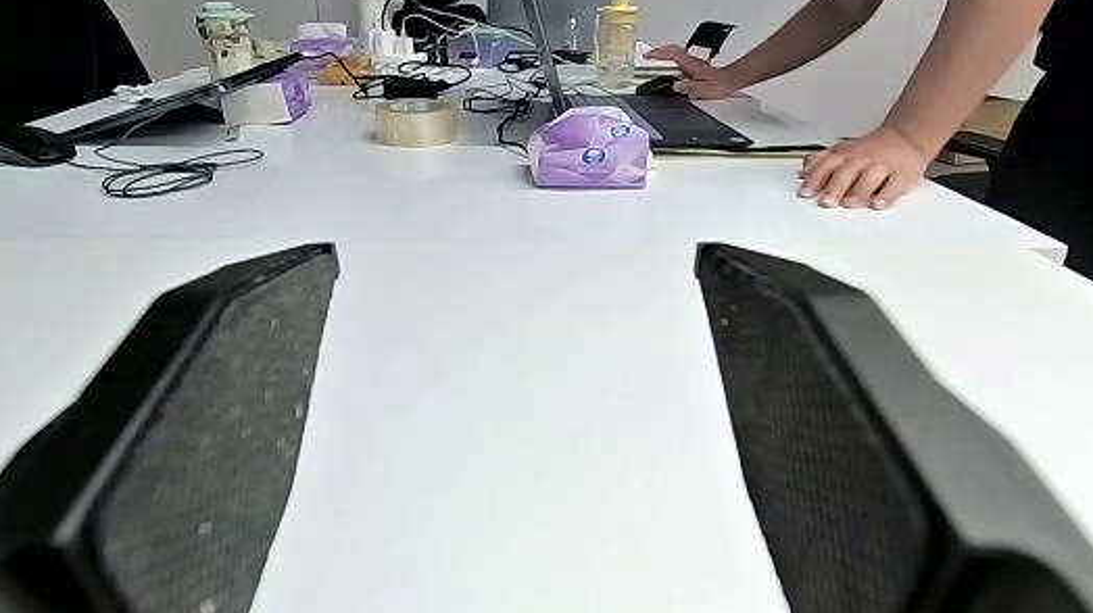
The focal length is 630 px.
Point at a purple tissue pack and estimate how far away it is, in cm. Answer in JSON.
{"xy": [595, 146], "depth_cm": 64.7}
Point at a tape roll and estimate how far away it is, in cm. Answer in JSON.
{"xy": [405, 124], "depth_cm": 80.3}
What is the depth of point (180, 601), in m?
0.060
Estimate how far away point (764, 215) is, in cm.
59.8
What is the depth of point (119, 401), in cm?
6.0
